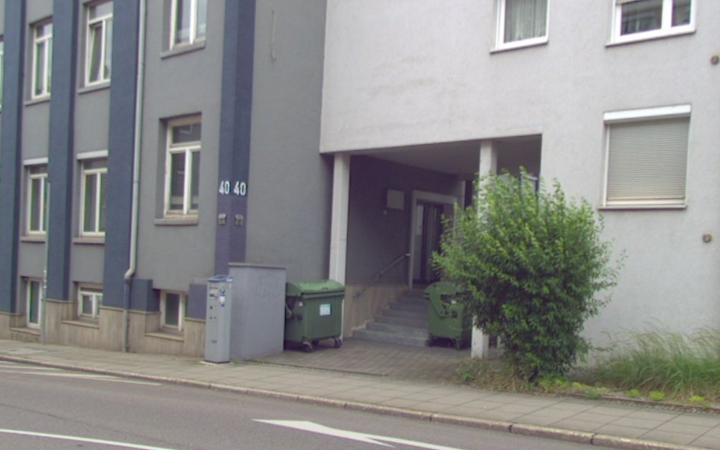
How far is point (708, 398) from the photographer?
923cm

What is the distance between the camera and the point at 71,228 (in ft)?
63.1

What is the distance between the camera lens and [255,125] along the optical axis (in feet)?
51.4

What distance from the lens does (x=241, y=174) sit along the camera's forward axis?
1521cm

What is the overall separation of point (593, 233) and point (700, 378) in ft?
7.59

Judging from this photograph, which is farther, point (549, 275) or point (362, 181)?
point (362, 181)

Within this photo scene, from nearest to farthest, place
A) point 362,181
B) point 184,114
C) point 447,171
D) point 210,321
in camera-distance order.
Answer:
point 210,321
point 184,114
point 362,181
point 447,171

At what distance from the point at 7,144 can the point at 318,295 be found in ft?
39.2

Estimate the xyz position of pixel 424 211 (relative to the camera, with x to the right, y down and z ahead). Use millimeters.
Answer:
(1821, -359, 20951)

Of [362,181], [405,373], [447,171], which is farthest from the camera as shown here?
[447,171]

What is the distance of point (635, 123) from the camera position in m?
12.7

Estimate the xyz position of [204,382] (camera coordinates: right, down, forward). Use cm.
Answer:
(-260, 256, 1212)

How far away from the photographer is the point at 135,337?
16.7 metres

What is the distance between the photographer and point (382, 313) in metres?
18.7

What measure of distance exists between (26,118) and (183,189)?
6.08 meters

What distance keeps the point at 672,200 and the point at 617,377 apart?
3316 mm

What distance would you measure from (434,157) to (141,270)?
7433 mm

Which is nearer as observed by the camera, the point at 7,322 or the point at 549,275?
the point at 549,275

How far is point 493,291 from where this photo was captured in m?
10.9

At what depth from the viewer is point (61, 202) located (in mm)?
19245

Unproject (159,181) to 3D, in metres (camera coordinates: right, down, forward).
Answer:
(-4.64, -0.96, 16.94)

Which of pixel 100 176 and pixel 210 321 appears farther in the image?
pixel 100 176

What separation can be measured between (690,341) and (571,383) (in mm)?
1688
